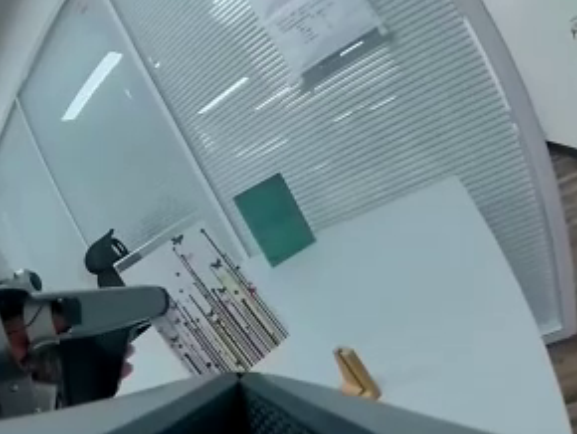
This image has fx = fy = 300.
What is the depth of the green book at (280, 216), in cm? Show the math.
True span ≈ 16.4 cm
Edges: (253, 232), (298, 207)
Span in the image = √((298 − 253)² + (232 − 207)²) = 51 px
Distance from the camera = focal length × true span / span in the image = 300 × 16.4 / 51 = 96.5 cm
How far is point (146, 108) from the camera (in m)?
1.273
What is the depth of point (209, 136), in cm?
117.5
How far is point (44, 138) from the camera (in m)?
1.720
